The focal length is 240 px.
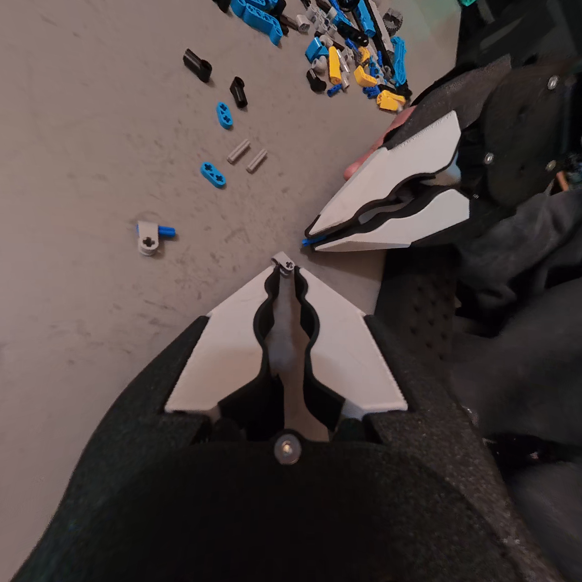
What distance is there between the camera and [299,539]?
0.040 metres

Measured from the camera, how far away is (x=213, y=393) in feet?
0.218

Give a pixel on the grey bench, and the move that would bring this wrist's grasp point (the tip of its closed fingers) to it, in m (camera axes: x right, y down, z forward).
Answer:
(94, 157), offset (-0.090, -0.047, -0.040)

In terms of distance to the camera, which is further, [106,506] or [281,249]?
[281,249]

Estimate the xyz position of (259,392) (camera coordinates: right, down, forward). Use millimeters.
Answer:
(-9, 29, 70)

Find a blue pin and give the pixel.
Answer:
(306,242)

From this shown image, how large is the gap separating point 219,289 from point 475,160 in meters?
0.170

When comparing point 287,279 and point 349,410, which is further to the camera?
point 287,279

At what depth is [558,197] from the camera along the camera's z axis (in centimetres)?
28.3

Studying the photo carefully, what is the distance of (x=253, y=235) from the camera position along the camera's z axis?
15.4 centimetres

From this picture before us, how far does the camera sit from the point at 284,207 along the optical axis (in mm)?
175

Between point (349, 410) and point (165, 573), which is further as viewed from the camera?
point (349, 410)

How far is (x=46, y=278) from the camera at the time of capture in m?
0.095

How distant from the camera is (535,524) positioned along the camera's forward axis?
0.167 meters

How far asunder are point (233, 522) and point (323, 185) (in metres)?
0.211

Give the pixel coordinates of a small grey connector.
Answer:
(284,264)

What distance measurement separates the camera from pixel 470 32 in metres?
2.120

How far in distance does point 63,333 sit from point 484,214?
0.761 ft

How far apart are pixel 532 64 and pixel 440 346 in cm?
19.4

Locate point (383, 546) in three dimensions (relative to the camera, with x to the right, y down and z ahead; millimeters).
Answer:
(15, 41, 40)
